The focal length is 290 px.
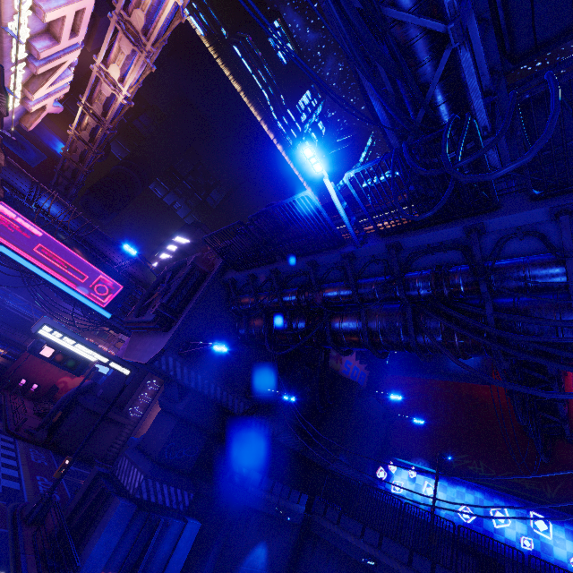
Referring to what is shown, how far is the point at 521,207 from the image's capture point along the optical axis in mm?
6152

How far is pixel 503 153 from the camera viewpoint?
8891 millimetres

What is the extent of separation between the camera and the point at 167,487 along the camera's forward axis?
12266 mm

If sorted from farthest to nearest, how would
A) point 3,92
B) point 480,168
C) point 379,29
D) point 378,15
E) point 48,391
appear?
point 48,391 → point 3,92 → point 480,168 → point 379,29 → point 378,15

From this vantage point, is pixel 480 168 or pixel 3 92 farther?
pixel 3 92

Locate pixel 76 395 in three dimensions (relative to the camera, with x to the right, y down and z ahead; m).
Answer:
(-20.86, 10.81, 28.47)

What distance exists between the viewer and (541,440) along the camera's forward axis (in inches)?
611

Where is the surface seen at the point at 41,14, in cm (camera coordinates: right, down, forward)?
(-1140, -1266, 1334)

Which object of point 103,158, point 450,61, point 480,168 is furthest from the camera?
point 103,158

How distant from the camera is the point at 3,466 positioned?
16.8 meters

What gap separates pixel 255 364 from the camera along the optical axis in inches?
604

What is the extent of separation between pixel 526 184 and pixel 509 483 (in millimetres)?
21118

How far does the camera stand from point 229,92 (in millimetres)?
77625

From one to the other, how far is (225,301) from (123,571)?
35.5ft

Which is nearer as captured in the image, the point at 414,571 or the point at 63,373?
the point at 414,571

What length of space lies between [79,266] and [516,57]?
32393mm

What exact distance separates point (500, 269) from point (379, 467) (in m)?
21.7

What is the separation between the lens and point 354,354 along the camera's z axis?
26516mm

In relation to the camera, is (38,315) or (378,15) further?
(38,315)

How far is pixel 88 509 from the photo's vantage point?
11406 millimetres

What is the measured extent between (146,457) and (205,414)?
9.81 ft

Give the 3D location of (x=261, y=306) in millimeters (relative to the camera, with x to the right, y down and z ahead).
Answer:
(-1102, 901, 12820)

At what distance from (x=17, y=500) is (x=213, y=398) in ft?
35.2
